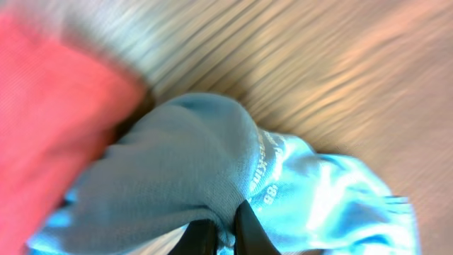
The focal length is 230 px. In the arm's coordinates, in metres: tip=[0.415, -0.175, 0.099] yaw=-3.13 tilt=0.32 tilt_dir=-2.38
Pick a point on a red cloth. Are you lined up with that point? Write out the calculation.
Red cloth: at (66, 99)
Spot straight below the gripper: (196, 144)
Error right in the picture: about -0.090 m
Error up in the picture: about 0.039 m
Picture right, in the arm's axes = (cos(yaw), sin(yaw)) = (cos(-3.13), sin(-3.13)) = (-1.000, -0.012)
Picture up, in the arm's axes = (-sin(yaw), cos(yaw)) = (0.012, -1.000)
Move = error right * picture right + error up * picture up = -0.090 * (-1.000, -0.012) + 0.039 * (0.012, -1.000) = (0.090, -0.038) m
Target = tip + move = (0.415, -0.175) + (0.090, -0.038) = (0.505, -0.213) m
Length of the move = sqrt(0.090^2 + (-0.038)^2) = 0.098 m
Lined up (within 0.02 m)? 0.098 >= 0.02, so no
